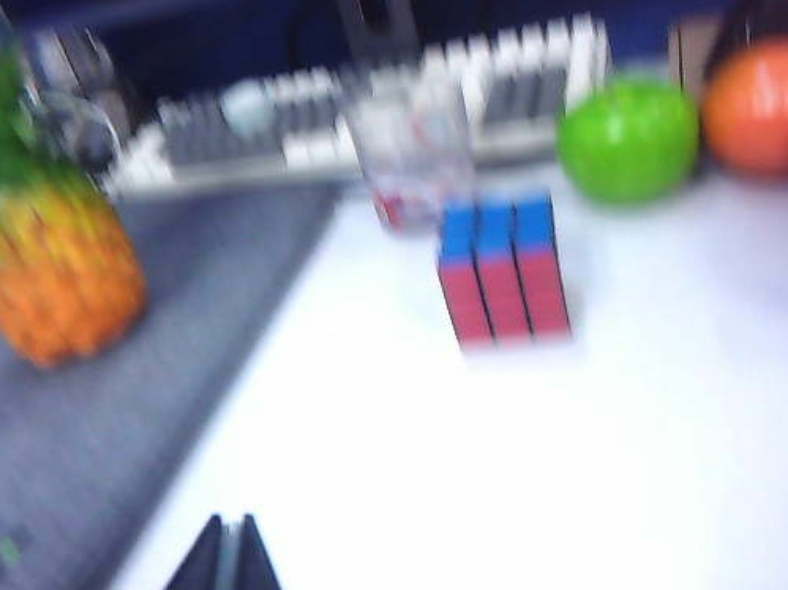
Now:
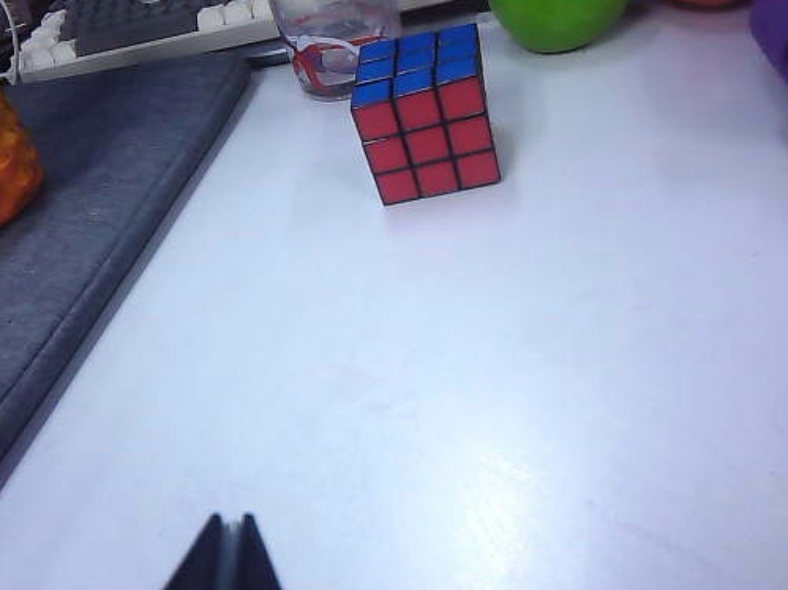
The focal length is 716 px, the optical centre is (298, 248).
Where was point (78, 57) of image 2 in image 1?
[174, 176]
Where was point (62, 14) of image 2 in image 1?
[161, 138]
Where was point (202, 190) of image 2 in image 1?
[289, 316]
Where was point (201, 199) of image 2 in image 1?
[287, 326]
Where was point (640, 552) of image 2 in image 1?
out of view
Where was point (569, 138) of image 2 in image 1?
[634, 295]
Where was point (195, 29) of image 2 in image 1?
[283, 162]
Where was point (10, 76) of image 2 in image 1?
[111, 190]
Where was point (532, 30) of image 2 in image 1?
[599, 189]
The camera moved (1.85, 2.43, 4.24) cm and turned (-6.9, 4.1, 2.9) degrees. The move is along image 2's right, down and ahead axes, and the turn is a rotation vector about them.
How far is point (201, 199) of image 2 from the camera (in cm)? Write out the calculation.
Match in image 1: (287, 326)
Lens distortion: small
With the camera's turn undone = (287, 326) rotated by (6.9, -4.1, -2.9) degrees = (238, 241)
Disparity in y = 241 - 199 = 42 px
Pixels from centre = 241 - 248 = -7 px
Depth = (focal length * move down - pixels from centre * move ahead) / disparity = (716 * 2.43 - (-7) * 4.24) / 42 = (1739.88 - (-29.68)) / 42 = 1769.56 / 42 = 42.1 cm
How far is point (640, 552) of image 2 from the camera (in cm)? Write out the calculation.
Match in image 1: out of view, so can't triangulate
Estimated depth ~ 19.8 cm
